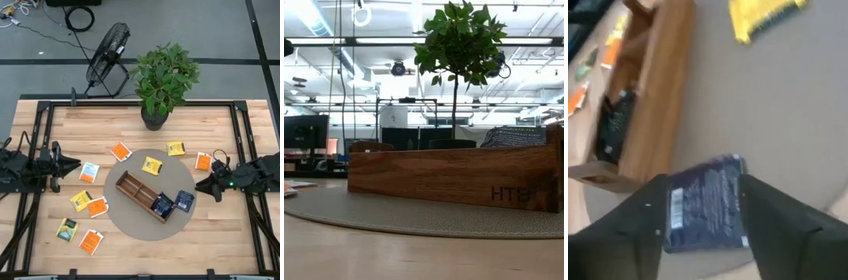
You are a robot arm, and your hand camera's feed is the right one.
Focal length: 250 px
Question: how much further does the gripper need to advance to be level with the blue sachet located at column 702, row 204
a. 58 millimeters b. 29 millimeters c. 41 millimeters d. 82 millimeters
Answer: a

